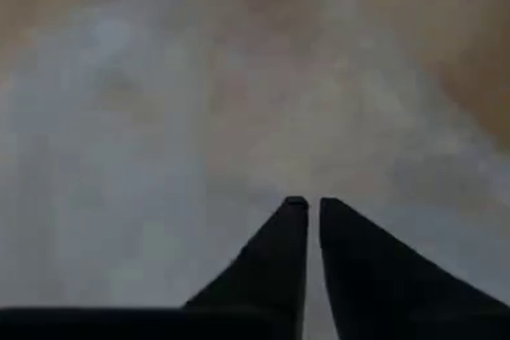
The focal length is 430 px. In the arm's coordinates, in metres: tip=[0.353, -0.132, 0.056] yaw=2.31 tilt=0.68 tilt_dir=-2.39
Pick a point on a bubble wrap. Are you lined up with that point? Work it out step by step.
Bubble wrap: pixel (300, 185)
Going straight down, the gripper lands at: (301, 237)
Error right in the picture ≈ 0.000 m
Error up in the picture ≈ 0.019 m
Picture right, in the arm's axes = (cos(yaw), sin(yaw)) = (cos(2.31), sin(2.31)) = (-0.674, 0.739)
Picture up, in the arm's axes = (-sin(yaw), cos(yaw)) = (-0.739, -0.674)
Move = error right * picture right + error up * picture up = 0.000 * (-0.674, 0.739) + 0.019 * (-0.739, -0.674) = (-0.014, -0.013) m
Target = tip + move = (0.353, -0.132) + (-0.014, -0.013) = (0.339, -0.145) m
Length of the move = sqrt((-0.014)^2 + (-0.013)^2) = 0.019 m
Lined up (within 0.02 m)? 0.019 < 0.02, so yes
